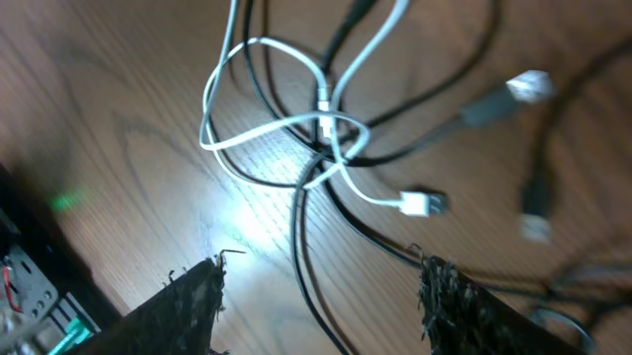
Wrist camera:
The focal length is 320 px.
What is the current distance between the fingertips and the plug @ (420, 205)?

The gap is 12.9 cm.

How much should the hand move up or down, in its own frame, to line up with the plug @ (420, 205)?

Move 3.0 cm down.

